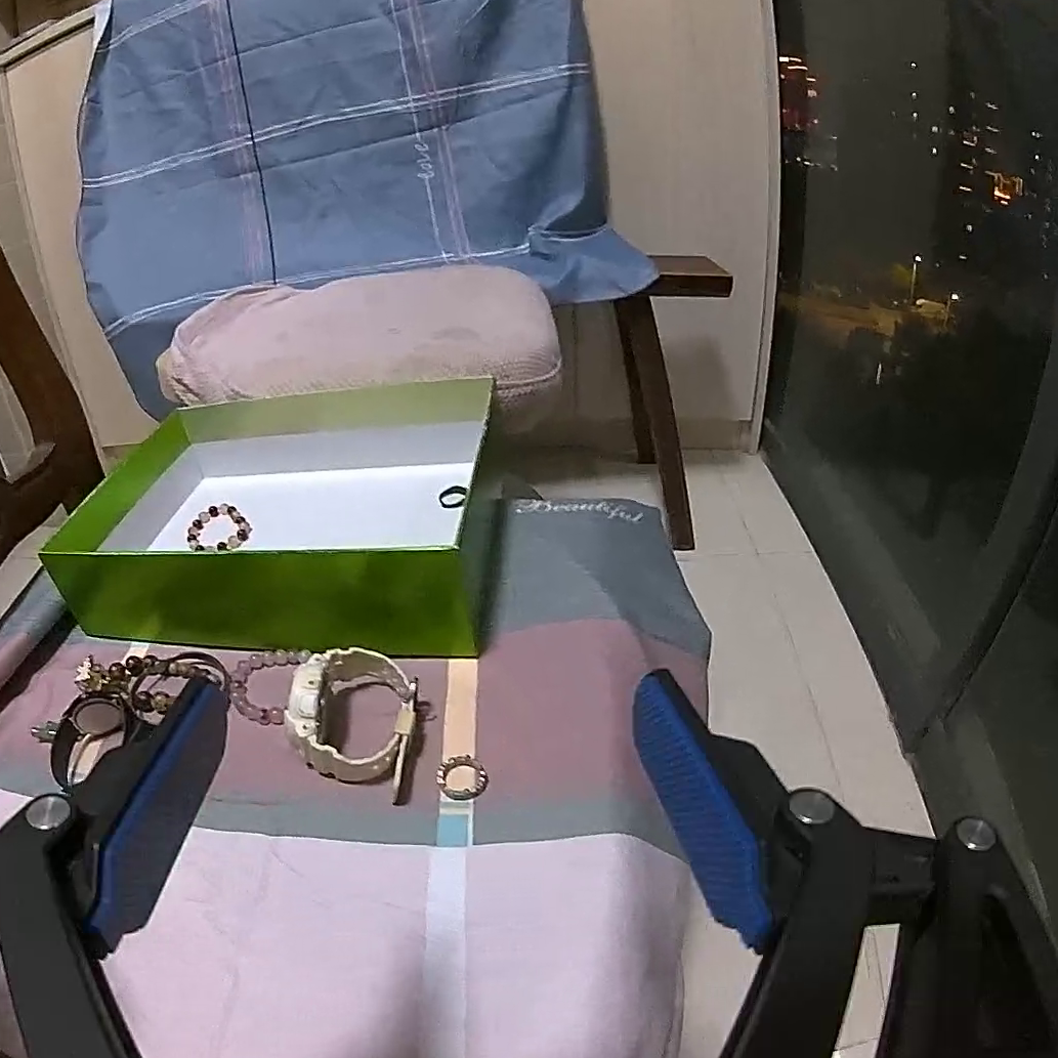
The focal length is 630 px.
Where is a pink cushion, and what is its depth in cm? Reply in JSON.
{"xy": [463, 321], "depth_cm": 56.7}
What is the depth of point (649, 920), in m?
0.201
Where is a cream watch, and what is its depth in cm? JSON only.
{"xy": [349, 663], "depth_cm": 30.7}
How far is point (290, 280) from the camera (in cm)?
98.4
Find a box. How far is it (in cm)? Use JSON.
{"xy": [327, 505], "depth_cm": 47.2}
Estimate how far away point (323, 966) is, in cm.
19.8
